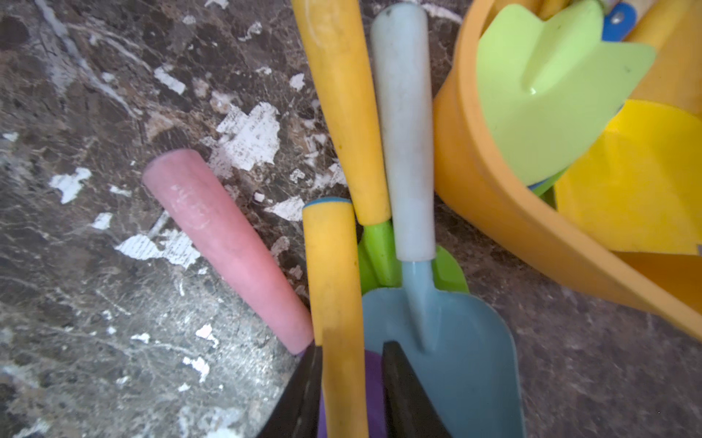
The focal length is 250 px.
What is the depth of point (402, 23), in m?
0.102
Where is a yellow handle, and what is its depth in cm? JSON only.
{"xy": [330, 25], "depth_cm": 9.0}
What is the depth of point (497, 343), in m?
0.095
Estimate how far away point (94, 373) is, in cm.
11.8
